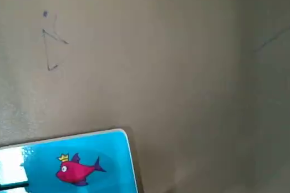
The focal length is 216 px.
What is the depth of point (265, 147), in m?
0.13
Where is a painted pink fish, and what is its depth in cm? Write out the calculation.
Position in the image: (76, 168)
Edge pixels: (59, 168), (105, 171)
Apparent size = √((105 − 59)² + (171 − 168)²) = 46 px
Physical size ≈ 2.9 cm
Depth = focal length × physical size ÷ apparent size = 216 × 2.9 ÷ 46 = 13.6 cm
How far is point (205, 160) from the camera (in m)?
0.14
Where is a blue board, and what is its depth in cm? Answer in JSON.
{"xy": [71, 151], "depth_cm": 13.4}
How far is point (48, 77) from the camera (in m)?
0.12
